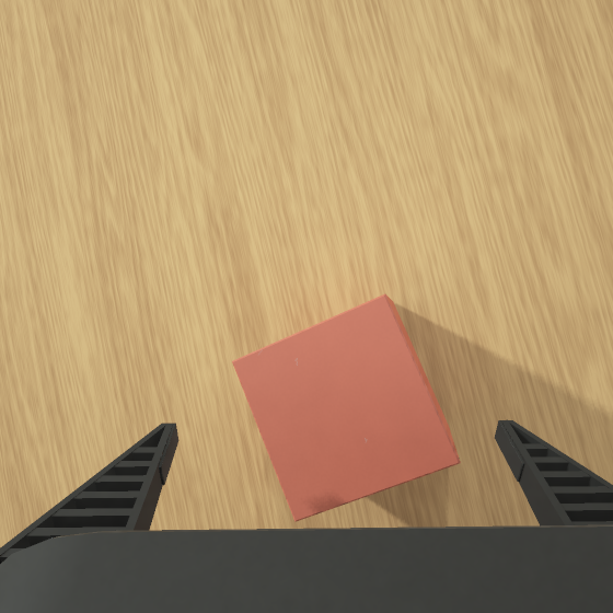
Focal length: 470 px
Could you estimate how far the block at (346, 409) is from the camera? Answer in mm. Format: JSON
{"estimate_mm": 137}
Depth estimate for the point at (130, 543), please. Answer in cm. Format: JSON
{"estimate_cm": 6.8}
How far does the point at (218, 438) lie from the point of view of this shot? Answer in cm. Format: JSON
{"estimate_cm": 19.9}
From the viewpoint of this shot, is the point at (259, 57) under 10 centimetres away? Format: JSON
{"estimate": false}
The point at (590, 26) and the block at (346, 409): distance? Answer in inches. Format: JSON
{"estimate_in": 6.5}
